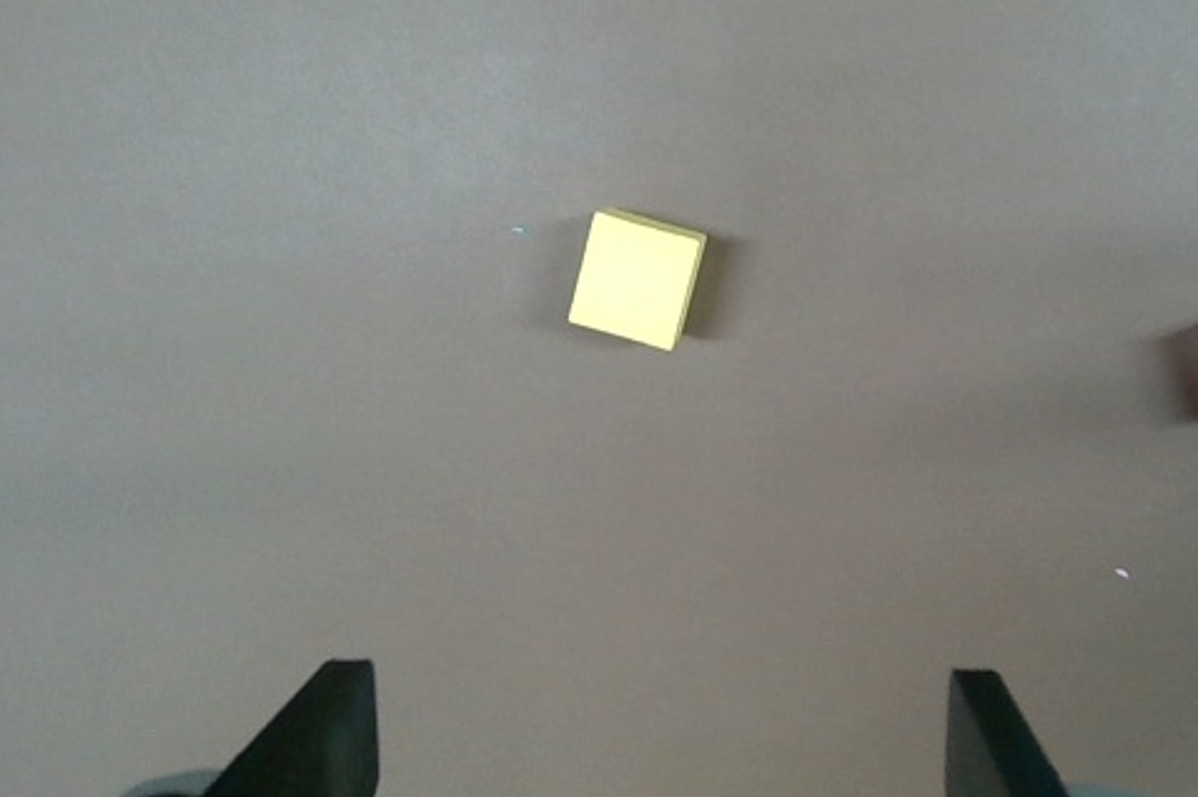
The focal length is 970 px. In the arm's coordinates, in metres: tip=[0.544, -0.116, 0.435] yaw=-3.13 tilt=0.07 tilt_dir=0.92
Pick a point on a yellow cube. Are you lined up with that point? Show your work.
Yellow cube: pixel (642, 264)
Where the gripper would land: (741, 347)
Error right in the picture ≈ -0.050 m
Error up in the picture ≈ 0.056 m
Picture right, in the arm's axes = (cos(yaw), sin(yaw)) = (cos(-3.13), sin(-3.13)) = (-1.000, -0.012)
Picture up, in the arm's axes = (-sin(yaw), cos(yaw)) = (0.012, -1.000)
Move = error right * picture right + error up * picture up = -0.050 * (-1.000, -0.012) + 0.056 * (0.012, -1.000) = (0.051, -0.055) m
New position = tip + move = (0.544, -0.116) + (0.051, -0.055) = (0.595, -0.171) m
Length of the move = sqrt(0.051^2 + (-0.055)^2) = 0.075 m
Lined up (within 0.02 m)? 0.075 >= 0.02, so no
